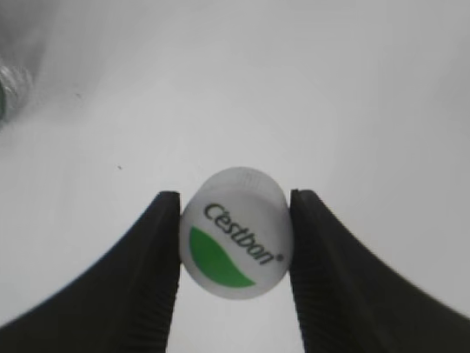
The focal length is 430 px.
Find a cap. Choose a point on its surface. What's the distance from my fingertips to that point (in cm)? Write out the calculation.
Where the fingertips would meet: pixel (236, 223), depth: about 12.1 cm
Cap: pixel (236, 232), depth: about 10.7 cm
Forward = object depth - fingertip depth = 10.7 - 12.1 = -1.4 cm
Right of the fingertips: about 0.0 cm
Down from the fingertips: about -0.1 cm
Straight-line distance = sqrt(forward^2 + right^2 + down^2) = sqrt((-1.4)^2 + 0.0^2 + (-0.1)^2) = 1.4 cm
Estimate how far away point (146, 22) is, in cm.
27.7
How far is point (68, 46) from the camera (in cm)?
28.2
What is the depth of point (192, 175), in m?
0.296
